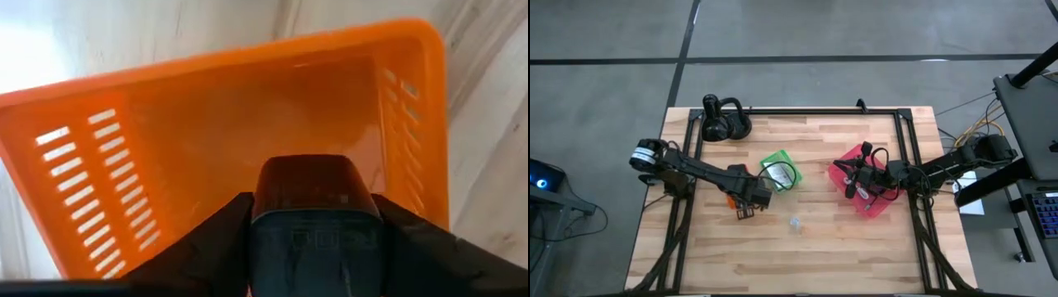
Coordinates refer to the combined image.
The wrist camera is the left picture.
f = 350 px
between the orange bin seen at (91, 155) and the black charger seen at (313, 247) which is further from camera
The orange bin
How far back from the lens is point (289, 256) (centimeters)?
8 centimeters
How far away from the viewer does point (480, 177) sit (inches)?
7 inches
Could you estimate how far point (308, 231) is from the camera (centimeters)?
8 centimeters
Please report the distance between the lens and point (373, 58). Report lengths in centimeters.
16 centimeters
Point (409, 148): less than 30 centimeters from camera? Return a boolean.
True
